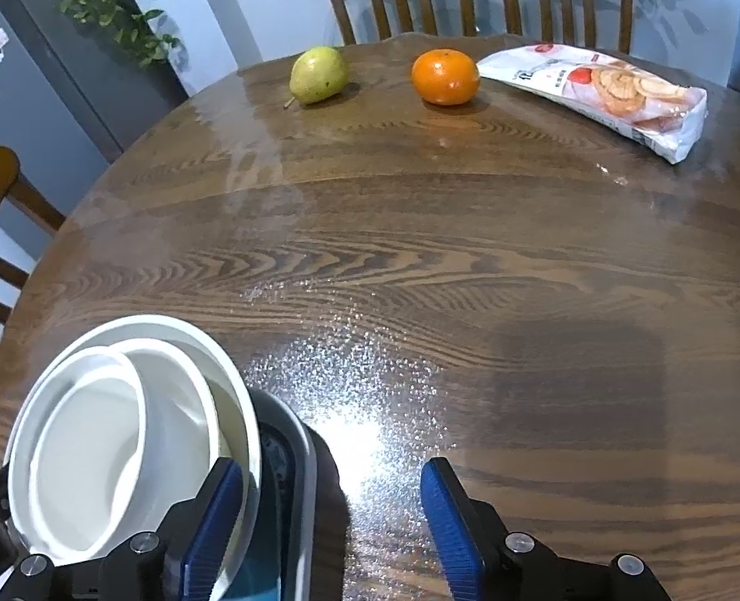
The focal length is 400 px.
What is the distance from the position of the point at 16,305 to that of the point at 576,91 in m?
0.591

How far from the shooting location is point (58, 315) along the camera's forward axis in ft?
0.915

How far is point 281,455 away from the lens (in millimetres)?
164

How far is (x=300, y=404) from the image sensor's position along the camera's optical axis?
0.630 ft

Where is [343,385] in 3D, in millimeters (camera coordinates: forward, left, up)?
(195, 13, -42)

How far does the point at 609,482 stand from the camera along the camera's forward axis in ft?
0.473

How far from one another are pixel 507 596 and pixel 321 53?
417 mm

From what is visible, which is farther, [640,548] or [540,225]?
[540,225]

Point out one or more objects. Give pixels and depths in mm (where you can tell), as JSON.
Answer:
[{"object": "nested white bowls", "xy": [129, 438]}, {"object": "grey rectangular tray", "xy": [301, 567], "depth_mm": 124}]

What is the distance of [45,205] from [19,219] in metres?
0.959

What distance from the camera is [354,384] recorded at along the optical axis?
0.194 m

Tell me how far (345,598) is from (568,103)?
0.388m

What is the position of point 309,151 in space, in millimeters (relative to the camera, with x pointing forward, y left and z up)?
(322, 49, 128)

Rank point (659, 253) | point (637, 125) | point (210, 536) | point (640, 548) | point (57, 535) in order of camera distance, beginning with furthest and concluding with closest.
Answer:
1. point (637, 125)
2. point (659, 253)
3. point (640, 548)
4. point (57, 535)
5. point (210, 536)

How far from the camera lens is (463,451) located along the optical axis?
166 millimetres

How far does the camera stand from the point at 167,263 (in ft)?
0.910

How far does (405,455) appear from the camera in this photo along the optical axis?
0.169m
